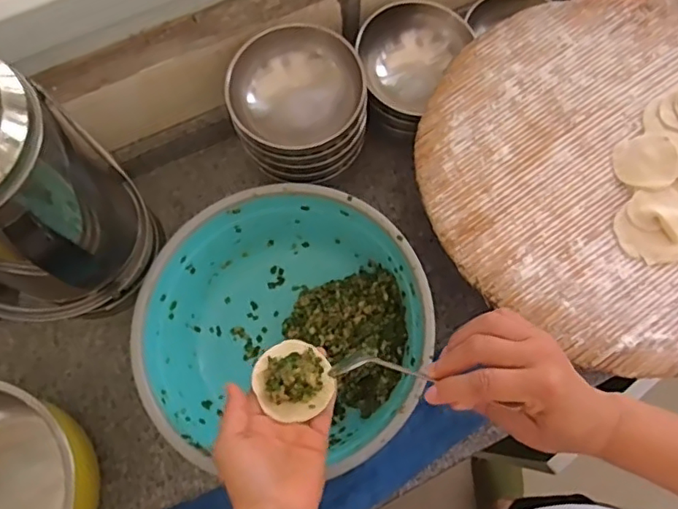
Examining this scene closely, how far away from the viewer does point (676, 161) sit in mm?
574

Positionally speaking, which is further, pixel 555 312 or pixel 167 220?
pixel 167 220

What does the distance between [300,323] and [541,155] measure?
1.047 feet

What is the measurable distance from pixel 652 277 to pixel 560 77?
9.57 inches

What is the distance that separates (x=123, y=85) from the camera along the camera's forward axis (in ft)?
2.005

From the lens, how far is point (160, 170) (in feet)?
2.414

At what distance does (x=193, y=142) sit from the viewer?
2.402ft

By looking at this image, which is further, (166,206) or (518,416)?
(166,206)

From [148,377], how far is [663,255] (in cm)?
52.5

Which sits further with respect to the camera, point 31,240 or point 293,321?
point 293,321

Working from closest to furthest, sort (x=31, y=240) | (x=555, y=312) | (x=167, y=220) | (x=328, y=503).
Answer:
(x=31, y=240), (x=555, y=312), (x=328, y=503), (x=167, y=220)

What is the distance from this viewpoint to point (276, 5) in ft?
2.067

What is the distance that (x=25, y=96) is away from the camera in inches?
17.27

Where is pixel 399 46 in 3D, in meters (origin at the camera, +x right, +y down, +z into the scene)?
(0.072, -0.244, 0.669)

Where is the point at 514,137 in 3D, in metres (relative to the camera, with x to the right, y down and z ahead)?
(0.192, -0.127, 0.613)

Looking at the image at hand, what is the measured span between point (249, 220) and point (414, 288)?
199 mm

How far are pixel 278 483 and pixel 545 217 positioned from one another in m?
0.368

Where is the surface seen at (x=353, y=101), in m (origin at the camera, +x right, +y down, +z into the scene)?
(0.017, -0.165, 0.621)

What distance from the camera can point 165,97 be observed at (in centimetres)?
63.8

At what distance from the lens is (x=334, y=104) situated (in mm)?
622

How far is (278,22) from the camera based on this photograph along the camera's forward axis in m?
0.632

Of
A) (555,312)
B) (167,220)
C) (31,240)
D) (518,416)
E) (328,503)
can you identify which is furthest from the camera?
(167,220)

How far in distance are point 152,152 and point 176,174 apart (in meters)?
0.038
